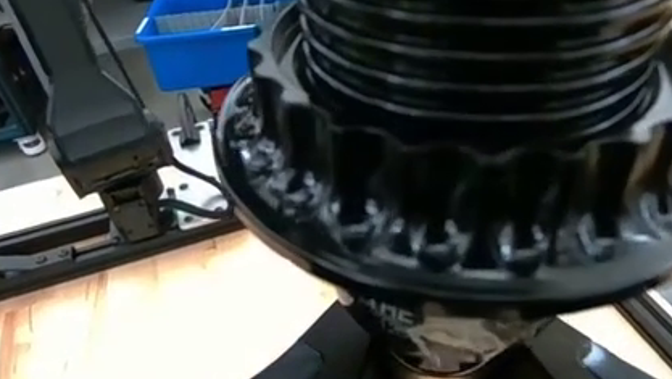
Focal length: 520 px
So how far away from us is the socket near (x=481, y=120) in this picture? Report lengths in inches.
Approximately 2 inches
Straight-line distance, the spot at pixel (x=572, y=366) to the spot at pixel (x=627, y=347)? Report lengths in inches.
Approximately 15 inches
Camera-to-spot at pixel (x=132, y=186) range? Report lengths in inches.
Approximately 19 inches
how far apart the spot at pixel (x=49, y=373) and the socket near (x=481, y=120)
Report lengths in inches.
Approximately 19 inches
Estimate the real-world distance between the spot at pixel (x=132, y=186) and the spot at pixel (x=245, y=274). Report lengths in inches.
Approximately 5 inches
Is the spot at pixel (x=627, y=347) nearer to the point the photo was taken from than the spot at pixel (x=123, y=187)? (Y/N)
Y
